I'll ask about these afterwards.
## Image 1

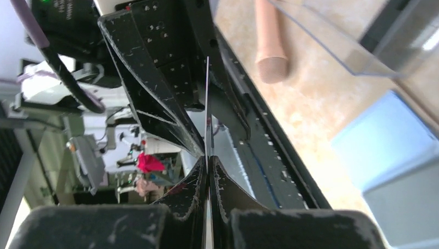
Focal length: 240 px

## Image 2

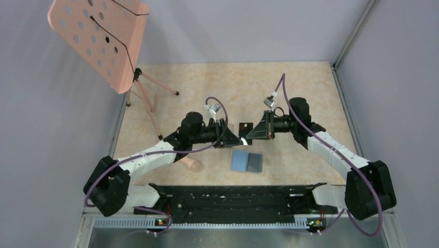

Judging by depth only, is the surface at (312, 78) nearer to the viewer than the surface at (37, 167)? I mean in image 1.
Yes
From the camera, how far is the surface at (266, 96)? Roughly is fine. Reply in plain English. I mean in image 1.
The camera is separated from the surface at (266, 96) by 44 cm.
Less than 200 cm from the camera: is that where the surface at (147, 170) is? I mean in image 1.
No
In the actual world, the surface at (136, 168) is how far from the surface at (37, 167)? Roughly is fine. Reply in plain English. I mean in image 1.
As the crow flies, the surface at (136, 168) to the surface at (37, 167) is 254 cm.
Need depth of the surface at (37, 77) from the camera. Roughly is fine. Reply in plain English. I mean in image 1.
Seen from the camera, the surface at (37, 77) lies at a depth of 38 cm.
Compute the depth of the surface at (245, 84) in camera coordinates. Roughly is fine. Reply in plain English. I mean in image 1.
From the lens, the surface at (245, 84) is about 52 cm away.
